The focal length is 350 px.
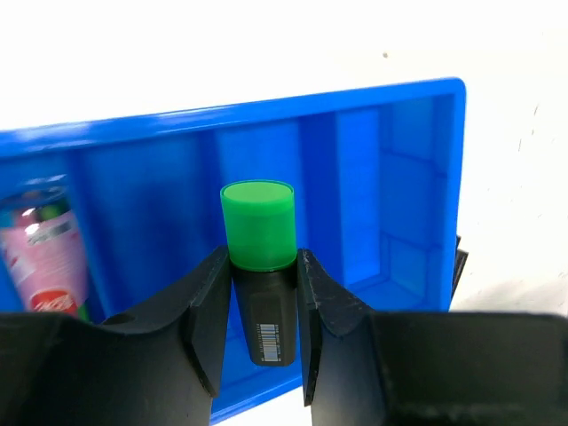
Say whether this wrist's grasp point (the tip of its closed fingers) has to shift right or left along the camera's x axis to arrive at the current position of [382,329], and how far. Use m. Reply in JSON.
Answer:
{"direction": "right", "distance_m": 0.017}

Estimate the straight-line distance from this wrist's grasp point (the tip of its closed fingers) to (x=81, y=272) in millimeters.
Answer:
128

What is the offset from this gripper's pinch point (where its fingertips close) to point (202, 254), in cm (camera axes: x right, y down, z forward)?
(-5.4, 1.3, 12.8)

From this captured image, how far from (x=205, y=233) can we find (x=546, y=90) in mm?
422

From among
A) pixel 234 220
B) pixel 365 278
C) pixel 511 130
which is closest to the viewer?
pixel 234 220

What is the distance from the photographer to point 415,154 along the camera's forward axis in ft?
0.923

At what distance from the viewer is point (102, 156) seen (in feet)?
0.748

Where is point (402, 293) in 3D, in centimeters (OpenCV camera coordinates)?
(11.9, 7.3, 33.0)

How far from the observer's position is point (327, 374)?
0.238 feet

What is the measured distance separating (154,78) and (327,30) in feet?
0.454

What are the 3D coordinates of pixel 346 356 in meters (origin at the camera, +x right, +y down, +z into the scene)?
(0.011, 0.021, 0.053)

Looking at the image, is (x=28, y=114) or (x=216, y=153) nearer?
(x=28, y=114)

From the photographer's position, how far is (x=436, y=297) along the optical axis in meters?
0.297

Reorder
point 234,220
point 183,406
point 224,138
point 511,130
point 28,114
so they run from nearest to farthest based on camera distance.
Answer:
1. point 183,406
2. point 234,220
3. point 28,114
4. point 224,138
5. point 511,130

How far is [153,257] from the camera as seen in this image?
261 millimetres

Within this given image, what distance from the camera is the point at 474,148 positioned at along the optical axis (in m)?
0.378

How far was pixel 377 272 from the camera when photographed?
1.185 ft

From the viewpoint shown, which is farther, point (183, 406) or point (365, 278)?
point (365, 278)

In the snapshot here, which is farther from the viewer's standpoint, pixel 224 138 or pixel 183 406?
pixel 224 138

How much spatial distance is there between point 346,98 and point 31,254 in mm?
195

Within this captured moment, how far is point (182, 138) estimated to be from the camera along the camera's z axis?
0.246 m

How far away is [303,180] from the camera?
11.55 inches

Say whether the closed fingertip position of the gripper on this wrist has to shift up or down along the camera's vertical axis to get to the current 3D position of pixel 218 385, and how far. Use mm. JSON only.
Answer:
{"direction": "down", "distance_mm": 43}

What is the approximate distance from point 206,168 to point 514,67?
0.347 m

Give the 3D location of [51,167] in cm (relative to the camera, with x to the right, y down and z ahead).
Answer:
(-14.3, -3.1, 21.8)

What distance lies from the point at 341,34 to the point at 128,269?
24.7cm

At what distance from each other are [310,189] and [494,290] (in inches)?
13.80
